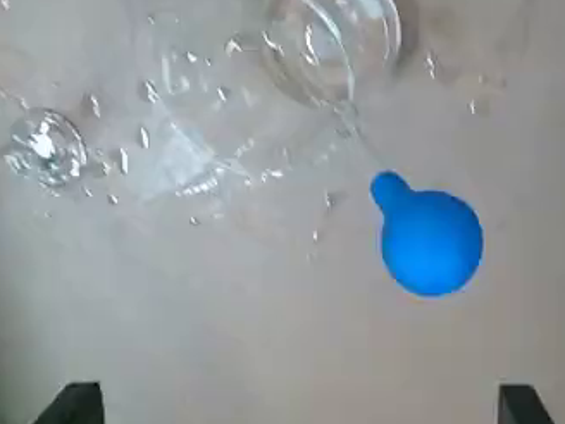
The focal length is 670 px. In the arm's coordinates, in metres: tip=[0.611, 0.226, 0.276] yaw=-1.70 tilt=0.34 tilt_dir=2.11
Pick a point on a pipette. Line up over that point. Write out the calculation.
Pipette: pixel (431, 242)
Spot straight below the gripper: (376, 254)
Gap right in the picture ~ 0.019 m
Gap up in the picture ~ 0.010 m
Picture right, in the arm's axes = (cos(yaw), sin(yaw)) = (cos(-1.70), sin(-1.70)) = (-0.129, -0.992)
Picture up, in the arm's axes = (-sin(yaw), cos(yaw)) = (0.992, -0.129)
Move = gap right * picture right + gap up * picture up = 0.019 * (-0.129, -0.992) + 0.010 * (0.992, -0.129) = (0.007, -0.020) m
Goal = tip + move = (0.611, 0.226) + (0.007, -0.020) = (0.618, 0.206) m
Length of the move = sqrt(0.007**2 + (-0.020)**2) = 0.021 m
Lined up before the move (within 0.02 m)? 0.021 >= 0.02, so no
